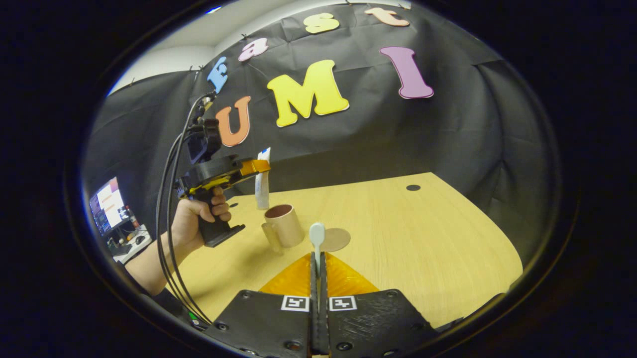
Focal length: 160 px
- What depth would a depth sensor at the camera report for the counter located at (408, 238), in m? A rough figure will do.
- 0.27 m, roughly.
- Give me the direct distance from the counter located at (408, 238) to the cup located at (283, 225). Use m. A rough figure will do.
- I get 0.26 m.
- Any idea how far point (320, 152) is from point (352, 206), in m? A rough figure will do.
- Around 0.30 m.
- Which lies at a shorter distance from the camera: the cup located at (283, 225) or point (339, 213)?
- Looks like the cup located at (283, 225).
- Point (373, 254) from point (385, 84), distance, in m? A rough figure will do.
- The distance is about 0.62 m.
